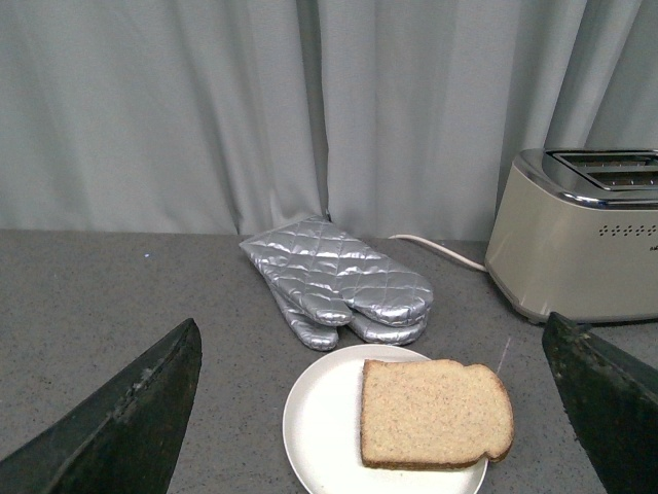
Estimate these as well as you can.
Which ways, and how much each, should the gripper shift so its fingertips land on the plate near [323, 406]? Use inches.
0.6 left, 10.7 down, 7.9 forward
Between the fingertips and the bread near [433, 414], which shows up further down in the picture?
the bread near [433, 414]
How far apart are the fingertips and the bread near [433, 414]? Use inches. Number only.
12.9
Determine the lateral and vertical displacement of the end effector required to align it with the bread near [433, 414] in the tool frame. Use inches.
3.5 right, 10.2 down
